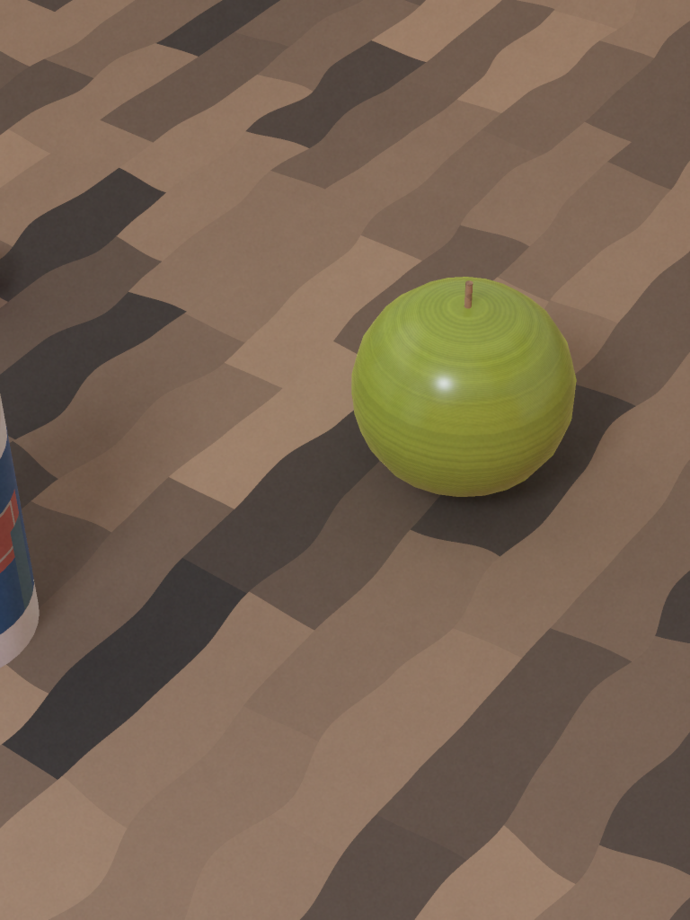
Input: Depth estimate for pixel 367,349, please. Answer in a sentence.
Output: Along the camera's viewing axis, pixel 367,349 is 61.7 cm out.
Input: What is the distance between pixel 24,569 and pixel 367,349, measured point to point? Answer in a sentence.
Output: Pixel 24,569 and pixel 367,349 sit about 14.0 cm from each other.
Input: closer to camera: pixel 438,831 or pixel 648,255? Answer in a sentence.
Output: Between pixel 438,831 and pixel 648,255, the one more in the foreground is pixel 438,831.
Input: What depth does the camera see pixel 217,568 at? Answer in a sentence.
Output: Relative to the camera, pixel 217,568 sits at a depth of 61.9 cm.
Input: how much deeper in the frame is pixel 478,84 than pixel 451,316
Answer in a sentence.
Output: From the viewpoint, pixel 478,84 is farther than pixel 451,316 by approximately 24.3 cm.
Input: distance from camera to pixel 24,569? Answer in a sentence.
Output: The distance between the camera and pixel 24,569 comes out to 57.8 cm.
